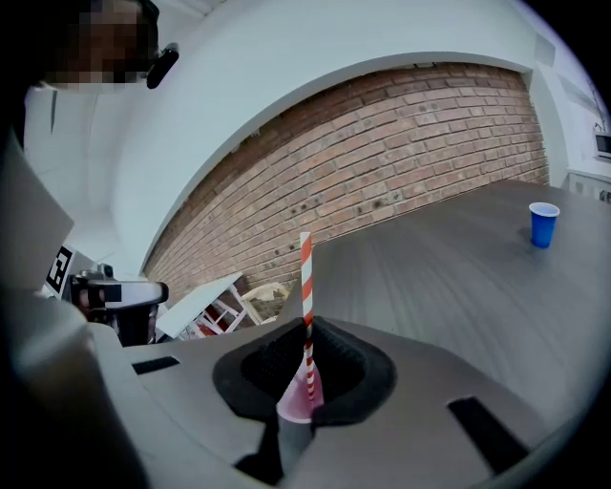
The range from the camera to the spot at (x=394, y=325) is 213 mm.
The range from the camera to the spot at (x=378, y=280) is 337 mm.
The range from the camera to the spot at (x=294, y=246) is 864 mm.
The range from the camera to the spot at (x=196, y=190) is 894 mm.
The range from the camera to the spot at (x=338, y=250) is 606 mm.
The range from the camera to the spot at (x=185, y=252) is 1220 mm.
